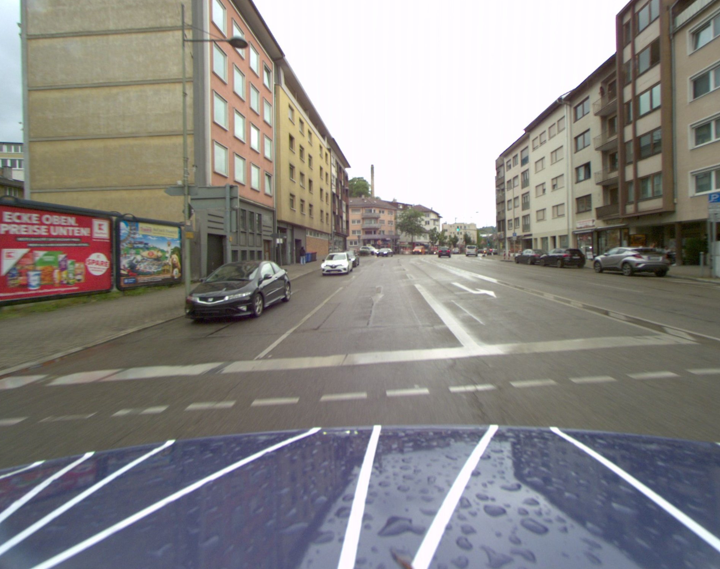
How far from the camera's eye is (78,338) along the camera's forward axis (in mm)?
8147

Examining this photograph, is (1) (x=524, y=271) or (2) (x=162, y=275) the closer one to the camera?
(2) (x=162, y=275)

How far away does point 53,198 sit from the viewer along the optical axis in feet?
63.4

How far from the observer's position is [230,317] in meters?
8.51

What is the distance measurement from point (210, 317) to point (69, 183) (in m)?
17.4

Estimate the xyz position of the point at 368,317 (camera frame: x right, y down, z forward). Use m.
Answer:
(0.26, 0.81, 8.95)

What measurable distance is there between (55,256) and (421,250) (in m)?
69.9

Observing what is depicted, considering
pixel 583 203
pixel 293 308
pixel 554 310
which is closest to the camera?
pixel 554 310

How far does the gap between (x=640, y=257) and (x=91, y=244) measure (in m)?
23.4

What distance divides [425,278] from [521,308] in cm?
967

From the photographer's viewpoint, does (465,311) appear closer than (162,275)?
Yes

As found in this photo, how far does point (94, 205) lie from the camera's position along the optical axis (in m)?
19.1

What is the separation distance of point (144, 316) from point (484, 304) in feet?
32.2

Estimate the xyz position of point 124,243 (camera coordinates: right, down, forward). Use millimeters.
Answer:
(-8846, -1569, 13451)

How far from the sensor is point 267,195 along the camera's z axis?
87.1 ft

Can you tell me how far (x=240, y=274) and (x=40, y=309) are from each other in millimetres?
5781

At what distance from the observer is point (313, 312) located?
10.1 meters

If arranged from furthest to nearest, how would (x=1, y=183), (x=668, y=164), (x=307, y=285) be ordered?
1. (x=1, y=183)
2. (x=668, y=164)
3. (x=307, y=285)

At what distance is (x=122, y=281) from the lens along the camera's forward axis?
1349 centimetres

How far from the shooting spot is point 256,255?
24950 mm

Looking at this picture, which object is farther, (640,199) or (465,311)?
(640,199)

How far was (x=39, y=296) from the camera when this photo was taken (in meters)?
10.6

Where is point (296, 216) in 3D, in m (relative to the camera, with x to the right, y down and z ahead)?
(-5.91, -6.49, 32.48)
